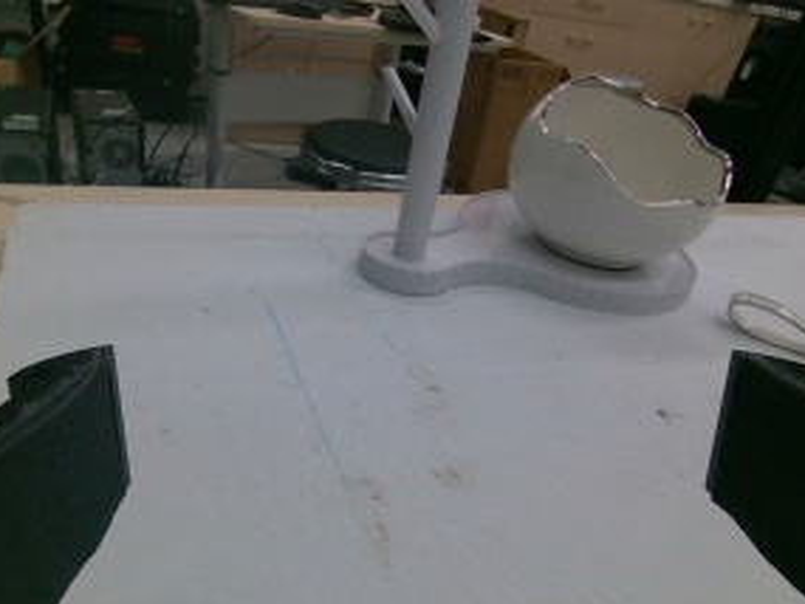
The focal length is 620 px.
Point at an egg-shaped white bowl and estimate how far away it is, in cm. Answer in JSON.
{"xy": [594, 207], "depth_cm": 36.0}
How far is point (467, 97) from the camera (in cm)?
236.7
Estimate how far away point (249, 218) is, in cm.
41.8
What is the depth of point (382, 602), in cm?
19.4
